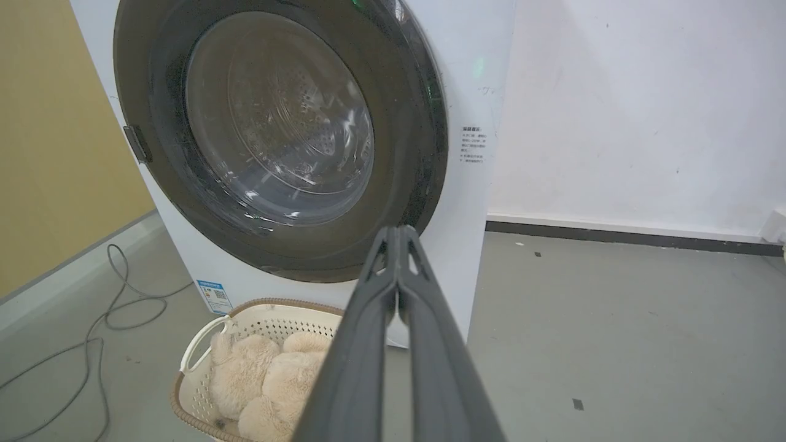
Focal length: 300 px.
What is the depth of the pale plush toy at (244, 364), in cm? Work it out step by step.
Physical size ≈ 11.6 cm
Edge pixels: (242, 409), (246, 337)
Size in pixels = sqrt((246 - 242)^2 + (409 - 337)^2) = 72 px
Distance = focal length * physical size / size in pixels = 300 * 11.6 / 72 = 48.3 cm
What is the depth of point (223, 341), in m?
0.53
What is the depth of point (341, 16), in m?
0.32
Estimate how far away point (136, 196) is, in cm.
105.2
